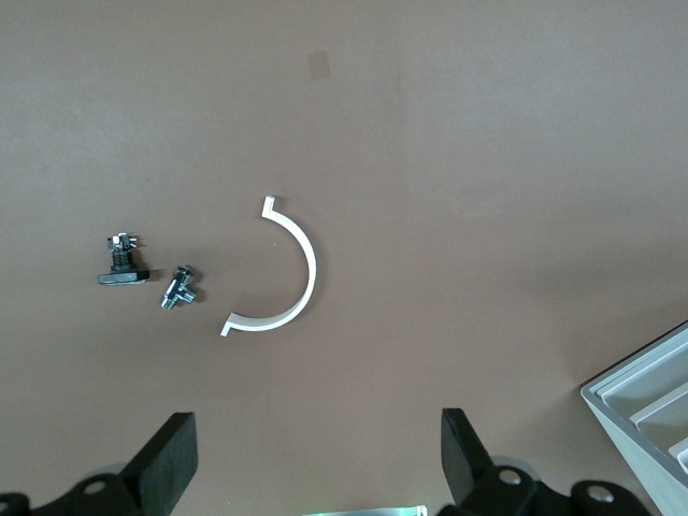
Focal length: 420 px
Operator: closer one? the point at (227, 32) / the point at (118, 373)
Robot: the point at (227, 32)
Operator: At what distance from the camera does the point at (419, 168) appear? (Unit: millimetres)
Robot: 519 millimetres
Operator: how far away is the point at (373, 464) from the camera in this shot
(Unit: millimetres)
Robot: 619 millimetres
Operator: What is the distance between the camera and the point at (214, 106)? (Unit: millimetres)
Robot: 499 millimetres
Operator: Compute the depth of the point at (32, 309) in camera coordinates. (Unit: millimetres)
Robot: 555 millimetres
